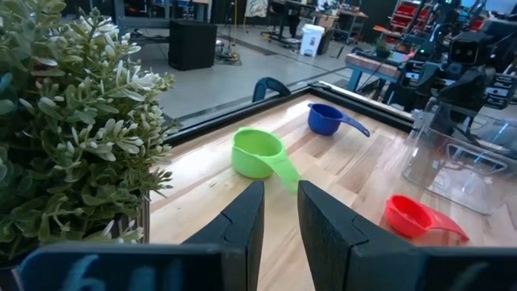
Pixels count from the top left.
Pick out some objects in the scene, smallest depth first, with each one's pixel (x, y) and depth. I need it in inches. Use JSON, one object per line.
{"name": "potted green plant", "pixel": [83, 128], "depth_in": 4.5}
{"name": "red measuring cup", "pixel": [408, 217], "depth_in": 13.3}
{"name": "clear plastic container", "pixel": [472, 164], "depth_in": 15.9}
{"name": "green measuring cup", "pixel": [256, 153], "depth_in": 16.8}
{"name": "blue measuring cup", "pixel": [325, 120], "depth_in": 21.7}
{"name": "potted green plant", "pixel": [383, 50], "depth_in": 73.1}
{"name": "black box", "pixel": [191, 44], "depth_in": 130.8}

